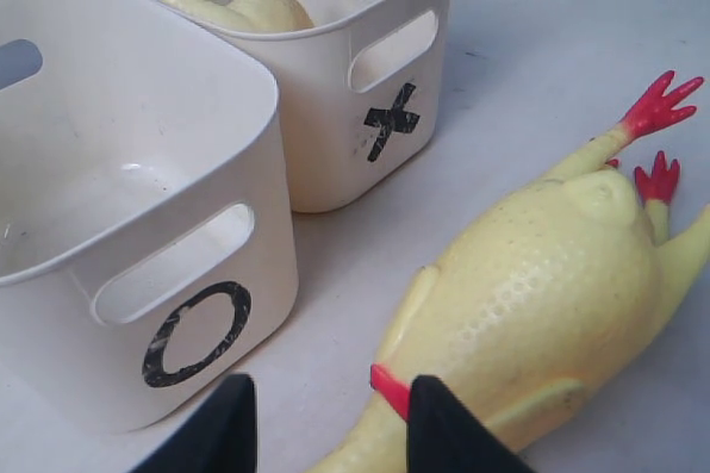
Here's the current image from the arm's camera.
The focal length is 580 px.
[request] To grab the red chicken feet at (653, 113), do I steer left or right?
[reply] right
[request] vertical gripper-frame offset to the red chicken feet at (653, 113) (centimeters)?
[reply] 3.6 cm up
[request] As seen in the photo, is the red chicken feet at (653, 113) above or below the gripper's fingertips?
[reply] above
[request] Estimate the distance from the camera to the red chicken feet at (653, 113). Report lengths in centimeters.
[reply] 30.0 cm
